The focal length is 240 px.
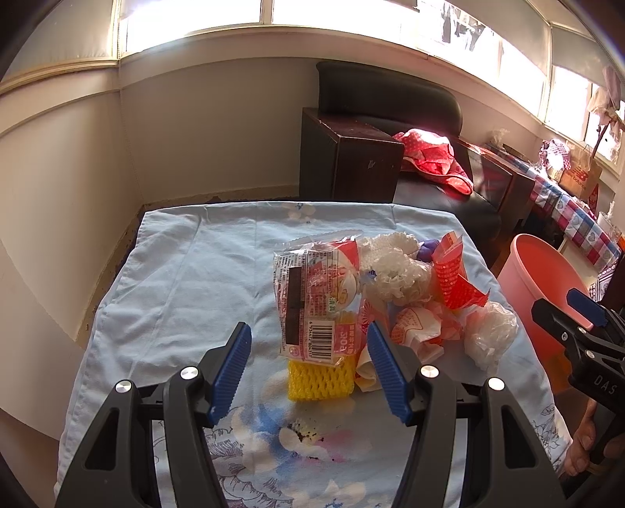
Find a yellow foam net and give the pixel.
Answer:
(318, 377)

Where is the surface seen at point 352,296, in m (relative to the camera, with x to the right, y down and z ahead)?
(0.028, 0.021, 0.159)

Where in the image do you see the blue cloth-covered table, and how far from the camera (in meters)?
(176, 274), 0.258 meters

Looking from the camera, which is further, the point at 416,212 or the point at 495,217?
the point at 495,217

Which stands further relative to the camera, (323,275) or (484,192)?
(484,192)

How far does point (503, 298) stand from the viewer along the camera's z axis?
23.9 centimetres

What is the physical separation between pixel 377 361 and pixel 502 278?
36.8cm

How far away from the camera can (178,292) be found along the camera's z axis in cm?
23.9

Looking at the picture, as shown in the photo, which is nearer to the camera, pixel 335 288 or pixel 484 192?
pixel 335 288

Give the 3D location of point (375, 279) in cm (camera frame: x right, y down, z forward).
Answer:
(4.9, 1.1, 17.5)

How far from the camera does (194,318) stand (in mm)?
218

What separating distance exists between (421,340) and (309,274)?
98 millimetres

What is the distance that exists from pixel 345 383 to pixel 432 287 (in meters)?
0.117

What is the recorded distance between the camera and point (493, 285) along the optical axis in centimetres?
25.7

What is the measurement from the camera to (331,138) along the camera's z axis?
56.5cm

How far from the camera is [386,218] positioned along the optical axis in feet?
1.165

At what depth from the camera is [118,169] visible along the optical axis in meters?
0.838

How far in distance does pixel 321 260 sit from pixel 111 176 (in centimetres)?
121.5

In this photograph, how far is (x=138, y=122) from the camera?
2.670 feet

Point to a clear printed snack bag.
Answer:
[316,301]
